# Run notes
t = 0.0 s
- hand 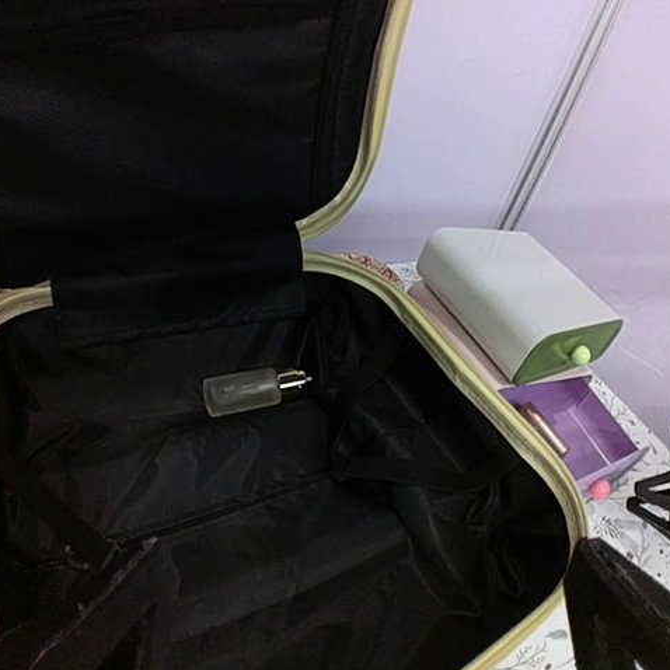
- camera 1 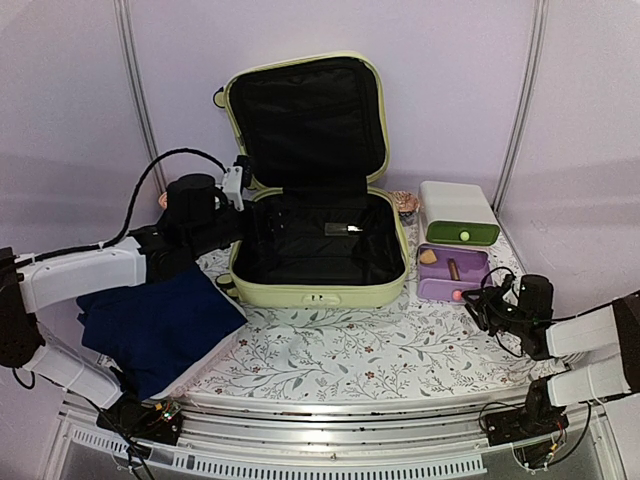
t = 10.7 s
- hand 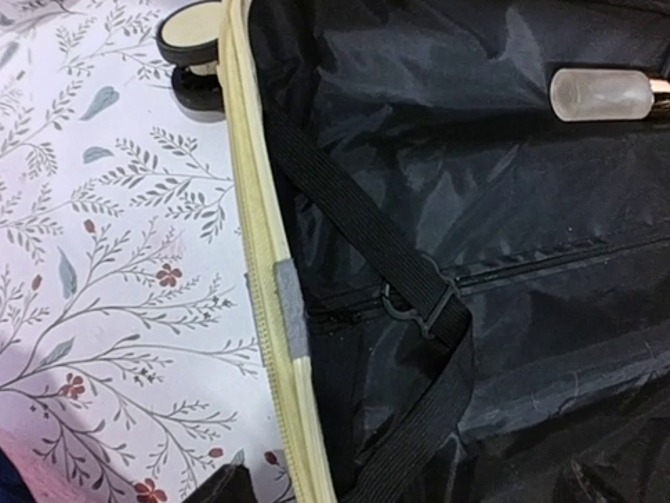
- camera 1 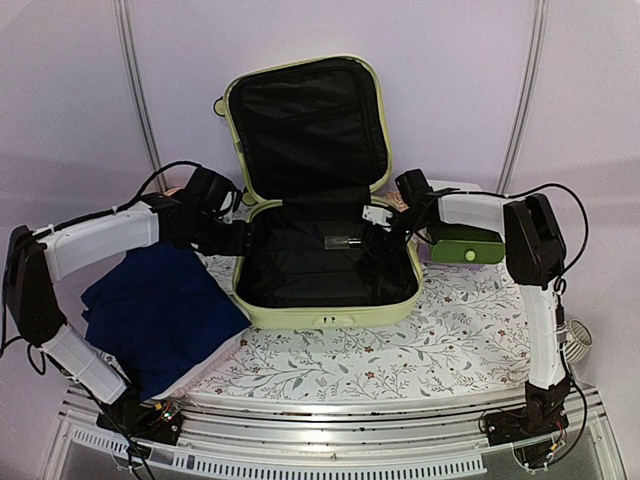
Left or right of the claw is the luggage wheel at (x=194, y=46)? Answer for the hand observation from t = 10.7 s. left
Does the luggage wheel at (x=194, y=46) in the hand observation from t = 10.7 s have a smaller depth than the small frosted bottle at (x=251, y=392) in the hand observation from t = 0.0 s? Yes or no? yes
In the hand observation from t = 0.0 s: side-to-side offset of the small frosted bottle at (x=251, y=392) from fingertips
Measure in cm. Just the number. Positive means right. -11.3
